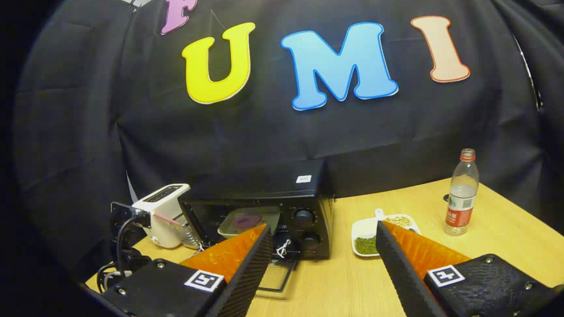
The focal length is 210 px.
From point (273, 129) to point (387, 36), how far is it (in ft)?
1.569

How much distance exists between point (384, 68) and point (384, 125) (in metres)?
0.189

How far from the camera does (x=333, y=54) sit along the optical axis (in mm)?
506

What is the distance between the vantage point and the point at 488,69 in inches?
14.72

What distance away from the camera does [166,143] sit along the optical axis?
2.473ft

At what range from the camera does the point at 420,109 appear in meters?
0.491

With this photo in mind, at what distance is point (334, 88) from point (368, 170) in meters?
0.295

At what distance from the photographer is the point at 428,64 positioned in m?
0.445

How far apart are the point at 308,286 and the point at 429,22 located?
2.866 feet

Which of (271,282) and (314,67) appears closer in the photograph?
(271,282)

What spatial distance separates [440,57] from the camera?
0.425m

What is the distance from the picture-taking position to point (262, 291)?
1.057 feet

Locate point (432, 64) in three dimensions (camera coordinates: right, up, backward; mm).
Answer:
(441, 318, -441)

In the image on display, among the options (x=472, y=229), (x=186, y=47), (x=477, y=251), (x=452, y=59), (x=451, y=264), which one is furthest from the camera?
(x=186, y=47)

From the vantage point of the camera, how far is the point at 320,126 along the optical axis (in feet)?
1.906

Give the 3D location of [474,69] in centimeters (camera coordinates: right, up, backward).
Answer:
(61.4, 32.2, -39.7)

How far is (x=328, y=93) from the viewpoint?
21.49 inches

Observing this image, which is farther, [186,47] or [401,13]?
[186,47]

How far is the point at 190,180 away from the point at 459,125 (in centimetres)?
99.5

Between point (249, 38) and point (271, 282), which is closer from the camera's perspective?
point (271, 282)

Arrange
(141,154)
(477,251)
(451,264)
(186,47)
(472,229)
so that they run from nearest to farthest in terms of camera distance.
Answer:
(451,264) → (477,251) → (472,229) → (186,47) → (141,154)

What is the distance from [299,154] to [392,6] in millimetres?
635

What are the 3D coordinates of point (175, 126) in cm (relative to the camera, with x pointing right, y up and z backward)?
(-41.6, 12.4, -71.6)
